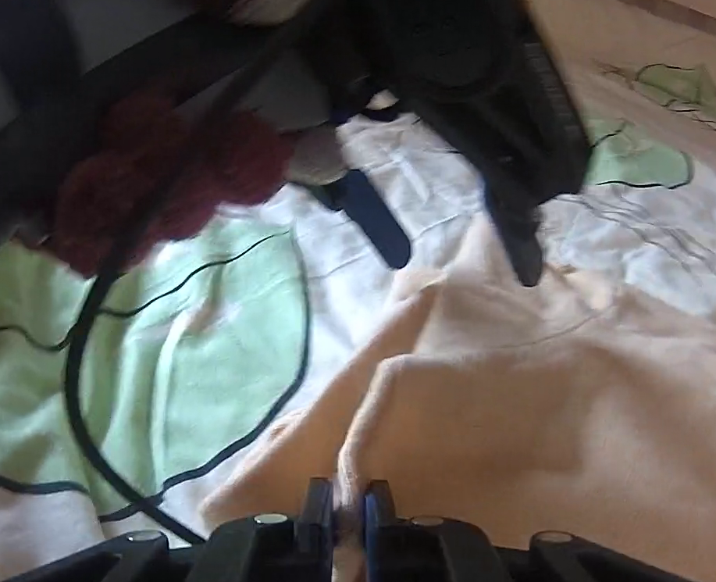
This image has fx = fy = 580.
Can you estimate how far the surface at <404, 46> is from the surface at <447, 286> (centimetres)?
12.4

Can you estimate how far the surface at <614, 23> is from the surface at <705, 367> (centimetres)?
103.7

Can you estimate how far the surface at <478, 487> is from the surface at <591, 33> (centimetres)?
111.6

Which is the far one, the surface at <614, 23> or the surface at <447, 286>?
surface at <614, 23>

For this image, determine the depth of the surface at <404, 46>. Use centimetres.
12.3

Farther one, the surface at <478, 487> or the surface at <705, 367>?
surface at <705, 367>

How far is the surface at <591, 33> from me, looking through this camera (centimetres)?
101.4

